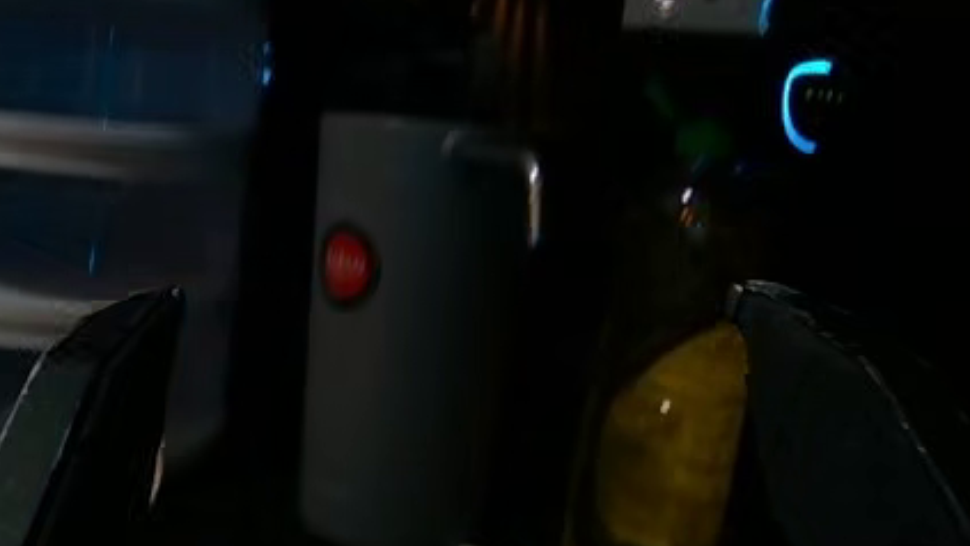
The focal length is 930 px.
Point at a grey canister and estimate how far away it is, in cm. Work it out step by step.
Position in the image: (427, 203)
Edges: (310, 330), (510, 342)
Size in pixels = √((510 − 310)² + (342 − 330)²) = 200 px
Physical size ≈ 11.2 cm
Depth = focal length × physical size / size in pixels = 930 × 11.2 / 200 = 52.1 cm
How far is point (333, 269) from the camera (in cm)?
50.9
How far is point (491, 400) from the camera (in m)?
0.518
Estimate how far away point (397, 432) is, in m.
0.500
